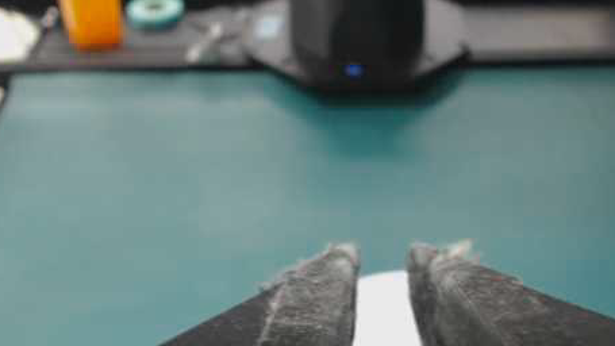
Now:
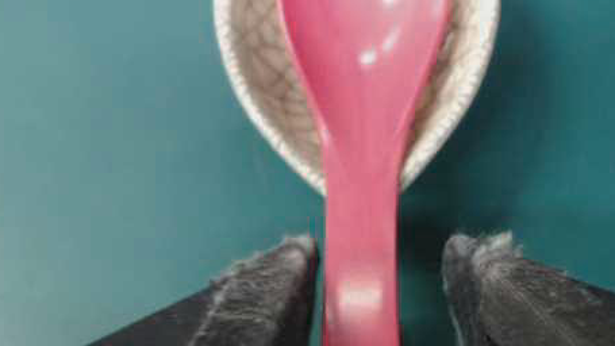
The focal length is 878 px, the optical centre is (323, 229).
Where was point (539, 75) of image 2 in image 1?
out of view
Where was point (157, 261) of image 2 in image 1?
out of view
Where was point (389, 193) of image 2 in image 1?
out of view
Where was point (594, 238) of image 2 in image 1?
out of view
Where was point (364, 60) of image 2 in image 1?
out of view
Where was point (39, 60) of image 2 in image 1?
out of view
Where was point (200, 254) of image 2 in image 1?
out of view
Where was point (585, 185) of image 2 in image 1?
out of view
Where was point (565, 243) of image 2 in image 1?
out of view
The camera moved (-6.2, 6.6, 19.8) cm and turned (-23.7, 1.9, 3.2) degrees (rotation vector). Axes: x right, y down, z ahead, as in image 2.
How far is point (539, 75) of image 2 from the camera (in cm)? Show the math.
Same point in image 1: out of view, so can't triangulate
Estimated depth ≈ 21.7 cm
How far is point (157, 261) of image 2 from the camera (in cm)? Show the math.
Same point in image 1: out of view, so can't triangulate
Estimated depth ≈ 19.5 cm
